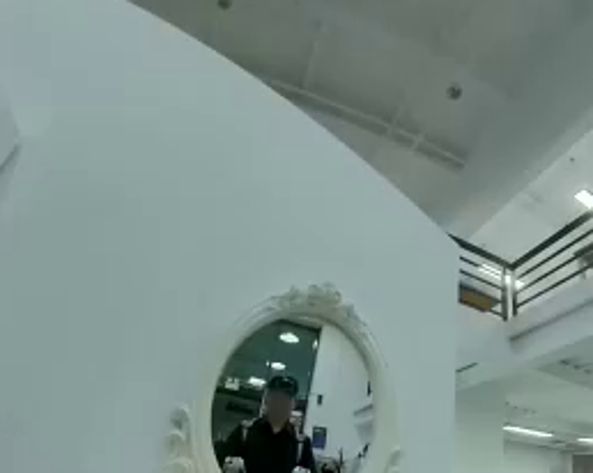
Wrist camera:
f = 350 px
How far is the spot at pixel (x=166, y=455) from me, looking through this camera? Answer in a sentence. The range from the camera to the spot at pixel (x=166, y=455) is 0.73m.
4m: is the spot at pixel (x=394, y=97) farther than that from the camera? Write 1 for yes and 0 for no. 1
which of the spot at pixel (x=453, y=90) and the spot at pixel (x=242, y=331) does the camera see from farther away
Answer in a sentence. Given the spot at pixel (x=453, y=90) and the spot at pixel (x=242, y=331), the farther one from the lens is the spot at pixel (x=453, y=90).
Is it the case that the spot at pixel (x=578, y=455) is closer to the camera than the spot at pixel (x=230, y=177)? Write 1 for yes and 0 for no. 0
